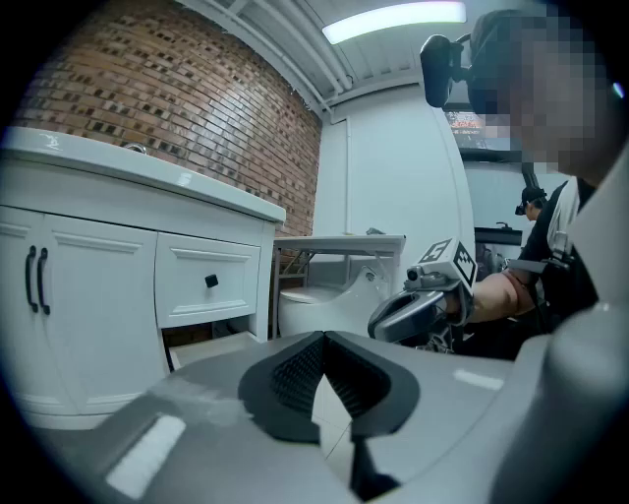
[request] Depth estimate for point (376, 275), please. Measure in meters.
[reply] around 0.712 m
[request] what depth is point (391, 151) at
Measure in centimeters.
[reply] around 110.2 cm
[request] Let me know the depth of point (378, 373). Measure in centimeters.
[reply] around 5.6 cm
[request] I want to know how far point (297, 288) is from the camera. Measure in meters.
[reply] around 0.944 m
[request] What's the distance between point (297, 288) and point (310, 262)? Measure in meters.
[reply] around 0.466 m
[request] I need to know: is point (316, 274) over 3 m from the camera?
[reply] no
